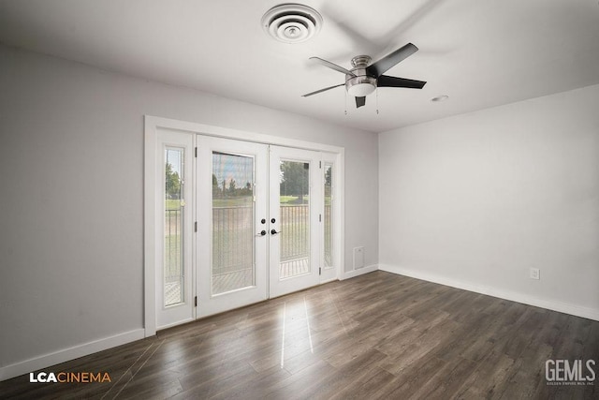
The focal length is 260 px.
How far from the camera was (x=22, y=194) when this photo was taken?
81.4 inches

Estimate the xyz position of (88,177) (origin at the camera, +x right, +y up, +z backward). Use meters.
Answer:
(-1.92, 0.20, -2.33)

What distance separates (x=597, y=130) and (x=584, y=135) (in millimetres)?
104

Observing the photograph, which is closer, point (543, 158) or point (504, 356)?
point (504, 356)

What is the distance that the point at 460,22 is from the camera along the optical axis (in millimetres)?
1814

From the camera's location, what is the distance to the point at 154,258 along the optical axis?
2.66 metres

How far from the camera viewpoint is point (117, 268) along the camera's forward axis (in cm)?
246

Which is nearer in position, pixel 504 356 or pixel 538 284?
pixel 504 356

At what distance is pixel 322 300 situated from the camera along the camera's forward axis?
3.49 m

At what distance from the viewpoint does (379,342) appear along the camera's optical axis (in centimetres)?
246

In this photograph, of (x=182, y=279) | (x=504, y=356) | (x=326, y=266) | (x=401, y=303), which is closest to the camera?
(x=504, y=356)

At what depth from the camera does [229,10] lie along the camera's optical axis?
1.70 m

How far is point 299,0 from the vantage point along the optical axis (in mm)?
1609

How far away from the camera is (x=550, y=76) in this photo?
2648 mm

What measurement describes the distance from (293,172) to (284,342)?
2218 millimetres

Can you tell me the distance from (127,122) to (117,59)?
55 cm

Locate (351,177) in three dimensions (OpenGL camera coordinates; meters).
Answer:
(0.91, 0.40, -4.50)

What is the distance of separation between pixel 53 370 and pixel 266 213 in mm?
2419

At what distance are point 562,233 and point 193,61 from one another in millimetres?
4524

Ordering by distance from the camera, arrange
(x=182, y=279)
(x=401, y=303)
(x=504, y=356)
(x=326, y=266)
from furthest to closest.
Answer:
(x=326, y=266)
(x=401, y=303)
(x=182, y=279)
(x=504, y=356)

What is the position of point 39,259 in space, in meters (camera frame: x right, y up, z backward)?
(-2.16, -0.49, -2.12)

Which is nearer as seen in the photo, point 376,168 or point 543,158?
point 543,158

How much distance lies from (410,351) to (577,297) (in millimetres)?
2361
